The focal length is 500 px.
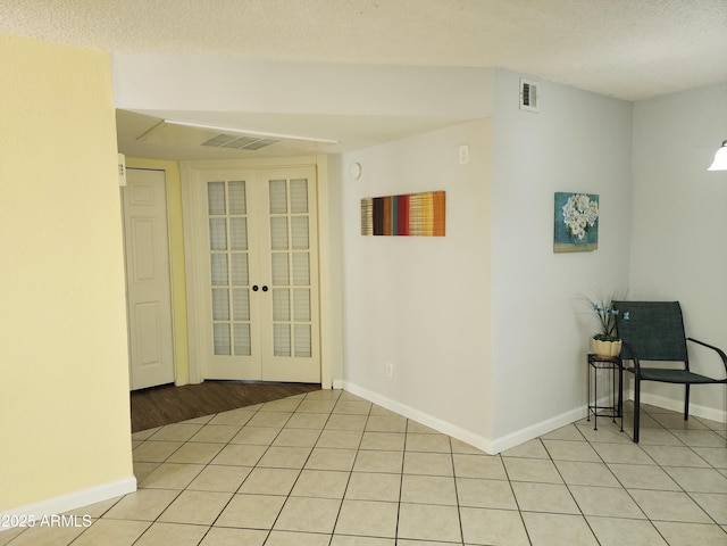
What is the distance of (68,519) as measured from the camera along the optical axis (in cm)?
251

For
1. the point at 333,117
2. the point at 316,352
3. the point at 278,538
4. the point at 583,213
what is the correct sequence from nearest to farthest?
the point at 278,538 → the point at 333,117 → the point at 583,213 → the point at 316,352

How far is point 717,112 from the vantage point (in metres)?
3.50

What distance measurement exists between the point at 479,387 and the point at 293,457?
1.26 m

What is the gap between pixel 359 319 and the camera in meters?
4.26

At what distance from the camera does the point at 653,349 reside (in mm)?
3707

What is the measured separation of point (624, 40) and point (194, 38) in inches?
86.3

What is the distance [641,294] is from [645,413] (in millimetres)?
917

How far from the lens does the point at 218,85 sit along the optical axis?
2750mm

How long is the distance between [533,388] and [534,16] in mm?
2251

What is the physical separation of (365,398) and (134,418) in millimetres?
1813

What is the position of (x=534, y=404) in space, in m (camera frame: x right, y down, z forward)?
(1.15, 0.89, 3.39)

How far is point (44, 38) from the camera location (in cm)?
235

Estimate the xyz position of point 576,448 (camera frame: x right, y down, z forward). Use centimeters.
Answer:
(137, 113, 322)

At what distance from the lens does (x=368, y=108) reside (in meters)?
2.92

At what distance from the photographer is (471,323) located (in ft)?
10.6

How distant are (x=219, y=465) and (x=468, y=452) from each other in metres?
1.55

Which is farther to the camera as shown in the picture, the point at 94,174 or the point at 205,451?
the point at 205,451

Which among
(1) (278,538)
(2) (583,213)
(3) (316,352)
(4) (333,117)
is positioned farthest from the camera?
(3) (316,352)

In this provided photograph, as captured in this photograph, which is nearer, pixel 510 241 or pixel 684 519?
pixel 684 519

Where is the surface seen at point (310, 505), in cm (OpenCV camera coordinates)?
(-27, 120, 260)

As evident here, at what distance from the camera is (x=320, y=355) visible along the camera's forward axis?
14.9 feet

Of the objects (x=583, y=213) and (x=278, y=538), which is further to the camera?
(x=583, y=213)
